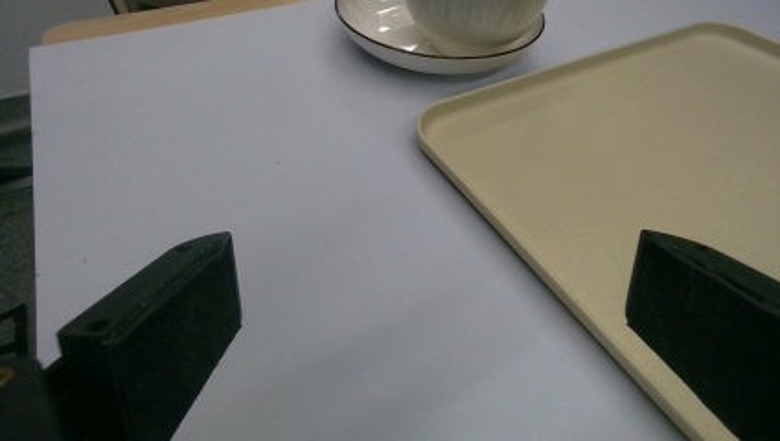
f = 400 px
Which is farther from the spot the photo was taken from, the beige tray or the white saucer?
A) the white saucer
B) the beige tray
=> A
